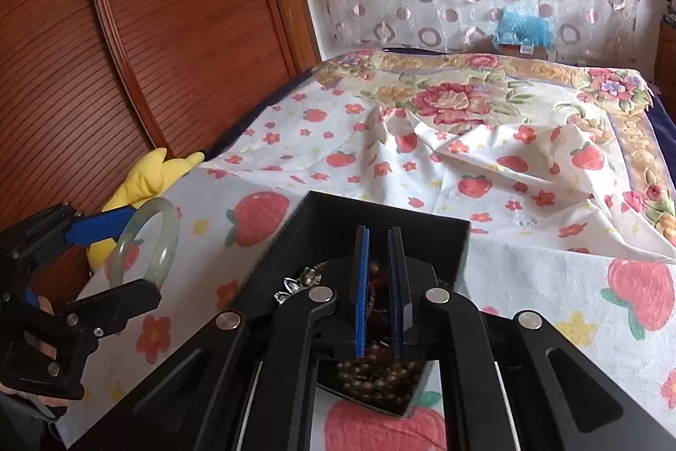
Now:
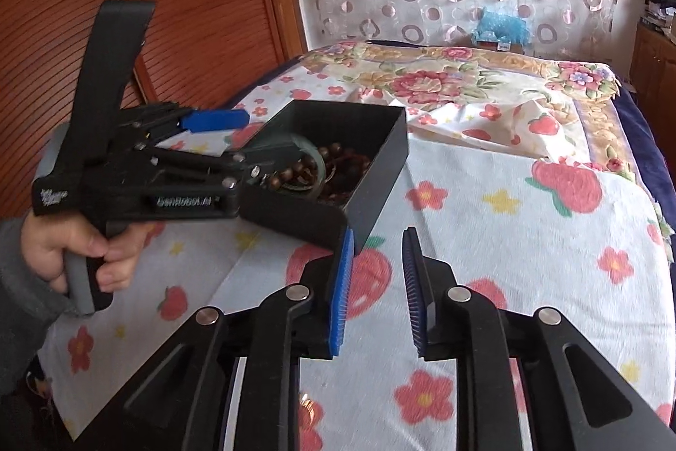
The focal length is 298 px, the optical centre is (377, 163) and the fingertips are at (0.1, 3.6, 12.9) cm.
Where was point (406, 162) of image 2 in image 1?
[464, 277]
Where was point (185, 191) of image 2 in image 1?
out of view
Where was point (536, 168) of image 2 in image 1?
[613, 273]
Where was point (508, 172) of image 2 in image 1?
[584, 282]
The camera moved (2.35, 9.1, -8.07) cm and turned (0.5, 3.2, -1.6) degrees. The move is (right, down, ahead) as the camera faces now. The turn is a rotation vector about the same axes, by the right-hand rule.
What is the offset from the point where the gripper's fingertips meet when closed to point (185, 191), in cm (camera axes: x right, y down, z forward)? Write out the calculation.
Same point in image 1: out of view, so can't triangulate
Depth by eye ≈ 11.7 cm
Right of the camera ≈ -9.0 cm
Down from the camera ≈ 1.3 cm
From the fingertips = (right, down, depth) - fingertips = (-9.0, 1.3, 11.7) - (0.1, 3.6, 12.9) = (-9.1, -2.3, -1.2) cm
Between the fingers? no
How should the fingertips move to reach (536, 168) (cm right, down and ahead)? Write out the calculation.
Same point in image 1: (613, 273)
Lens distortion: too large to triangulate
Depth by eye ≈ 26.4 cm
Right of the camera ≈ 15.7 cm
Down from the camera ≈ 0.5 cm
From the fingertips = (right, down, depth) - fingertips = (15.7, 0.5, 26.4) - (0.1, 3.6, 12.9) = (15.6, -3.1, 13.5) cm
Between the fingers? no
